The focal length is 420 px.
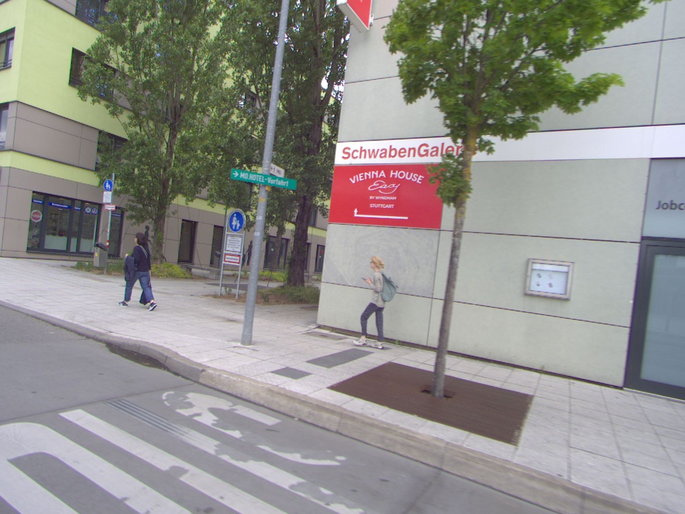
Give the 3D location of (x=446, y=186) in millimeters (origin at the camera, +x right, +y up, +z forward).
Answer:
(1230, 794, 5116)

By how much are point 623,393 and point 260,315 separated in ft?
23.6

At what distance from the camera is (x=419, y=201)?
8219mm

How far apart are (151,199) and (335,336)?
41.5ft

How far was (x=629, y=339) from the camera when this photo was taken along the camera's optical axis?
659cm

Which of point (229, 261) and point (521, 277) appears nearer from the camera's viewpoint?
point (521, 277)

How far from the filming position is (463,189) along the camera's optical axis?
5079 mm

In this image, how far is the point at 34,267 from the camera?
1579cm

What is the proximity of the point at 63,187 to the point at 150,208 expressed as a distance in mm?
4079

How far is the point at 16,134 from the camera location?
16.4m

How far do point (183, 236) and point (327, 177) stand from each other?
65.6ft

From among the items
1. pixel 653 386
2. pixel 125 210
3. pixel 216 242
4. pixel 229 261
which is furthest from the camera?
pixel 216 242

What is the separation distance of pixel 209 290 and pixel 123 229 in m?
8.14

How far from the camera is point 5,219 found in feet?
53.3

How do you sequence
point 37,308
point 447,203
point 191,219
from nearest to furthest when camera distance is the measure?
point 447,203 < point 37,308 < point 191,219

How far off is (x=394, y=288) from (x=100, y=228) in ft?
58.9

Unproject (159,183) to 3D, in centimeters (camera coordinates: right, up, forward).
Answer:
(-784, 303, 1778)

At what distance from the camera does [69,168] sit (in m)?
18.4

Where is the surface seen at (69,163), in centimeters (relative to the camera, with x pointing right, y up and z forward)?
(-1224, 404, 1840)

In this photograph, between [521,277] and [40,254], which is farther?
[40,254]

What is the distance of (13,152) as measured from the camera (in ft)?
53.9

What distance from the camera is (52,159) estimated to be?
1773 centimetres

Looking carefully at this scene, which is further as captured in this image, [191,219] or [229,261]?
[191,219]
